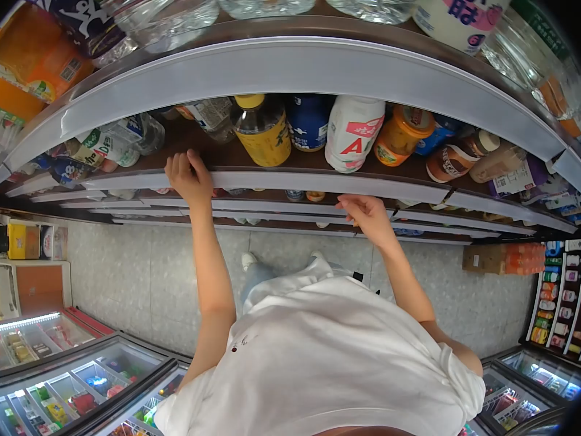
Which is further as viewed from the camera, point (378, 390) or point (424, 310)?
point (424, 310)

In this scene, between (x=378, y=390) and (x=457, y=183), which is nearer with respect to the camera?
(x=378, y=390)

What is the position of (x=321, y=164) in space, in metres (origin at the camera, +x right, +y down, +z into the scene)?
(0.051, -0.087, 0.355)

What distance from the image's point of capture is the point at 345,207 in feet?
1.254

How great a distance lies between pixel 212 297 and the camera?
372 mm

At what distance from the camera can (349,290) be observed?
0.365 meters

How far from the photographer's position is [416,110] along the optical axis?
0.746ft

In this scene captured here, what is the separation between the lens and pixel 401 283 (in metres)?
0.364

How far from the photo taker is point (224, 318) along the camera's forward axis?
346mm

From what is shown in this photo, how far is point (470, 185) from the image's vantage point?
1.103ft

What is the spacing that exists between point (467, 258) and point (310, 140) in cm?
166.4

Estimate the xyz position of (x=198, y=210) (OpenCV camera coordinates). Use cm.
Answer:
(-16.5, -1.5, 37.8)

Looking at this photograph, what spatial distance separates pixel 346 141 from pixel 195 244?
31.3 centimetres

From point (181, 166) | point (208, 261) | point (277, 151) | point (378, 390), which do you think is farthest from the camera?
point (208, 261)

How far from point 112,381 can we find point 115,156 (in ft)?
6.368

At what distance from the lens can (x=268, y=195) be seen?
670 mm

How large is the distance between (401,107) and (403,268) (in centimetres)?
26.3

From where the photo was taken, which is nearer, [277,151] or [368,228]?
[277,151]

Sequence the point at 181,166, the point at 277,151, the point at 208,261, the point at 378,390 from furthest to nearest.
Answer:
the point at 208,261 > the point at 181,166 > the point at 277,151 > the point at 378,390

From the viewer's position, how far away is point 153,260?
1559 mm

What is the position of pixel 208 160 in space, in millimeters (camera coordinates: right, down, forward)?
(-155, -112, 398)

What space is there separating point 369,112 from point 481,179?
0.310 meters

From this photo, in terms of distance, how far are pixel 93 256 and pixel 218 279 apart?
7.958ft
